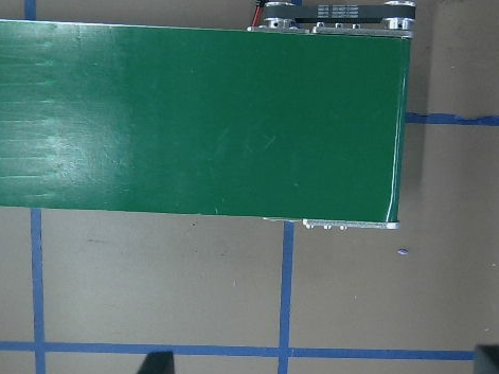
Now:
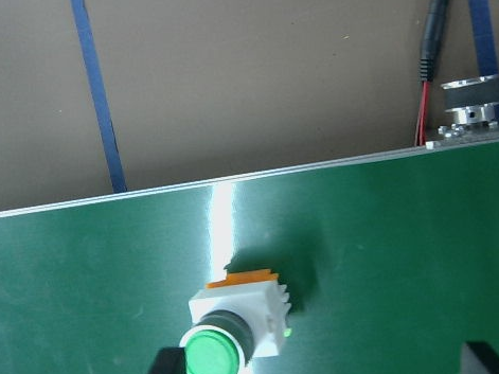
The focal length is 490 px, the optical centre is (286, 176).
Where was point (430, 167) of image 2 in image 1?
[247, 41]
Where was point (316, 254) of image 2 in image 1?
[171, 82]
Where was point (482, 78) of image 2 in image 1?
[286, 4]
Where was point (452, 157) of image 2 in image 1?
[259, 37]
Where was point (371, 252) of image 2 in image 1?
[205, 85]
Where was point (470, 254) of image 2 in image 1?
[259, 95]
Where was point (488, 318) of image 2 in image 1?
[263, 133]
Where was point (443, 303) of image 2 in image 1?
[240, 122]
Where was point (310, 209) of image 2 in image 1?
[173, 52]
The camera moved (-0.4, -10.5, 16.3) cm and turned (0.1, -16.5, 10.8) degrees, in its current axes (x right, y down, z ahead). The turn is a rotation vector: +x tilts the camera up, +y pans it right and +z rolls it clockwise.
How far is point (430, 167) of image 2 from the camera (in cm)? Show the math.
Match in image 1: (247, 41)
Lens distortion: small
Without the rotation = (247, 41) rotated by (-0.1, 16.5, -10.8) degrees = (364, 37)
Shift in y = 37 - 167 = -130 px
Pixels from centre = 37 - 176 = -139 px
Depth = (focal length * move down - pixels from centre * move ahead) / shift = (490 * (-10.5) - (-139) * 16.3) / (-130) = (-5145 - (-2265.7)) / (-130) = -2879.3 / (-130) = 22.1 cm
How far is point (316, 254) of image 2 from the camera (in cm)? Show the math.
Match in image 1: (171, 82)
Lens distortion: small
Without the rotation = (171, 82) rotated by (-0.1, 16.5, -10.8) degrees = (298, 95)
Shift in y = 95 - 254 = -159 px
Pixels from centre = 95 - 176 = -81 px
Depth = (focal length * move down - pixels from centre * move ahead) / shift = (490 * (-10.5) - (-81) * 16.3) / (-159) = (-5145 - (-1320.3)) / (-159) = -3824.7 / (-159) = 24.1 cm
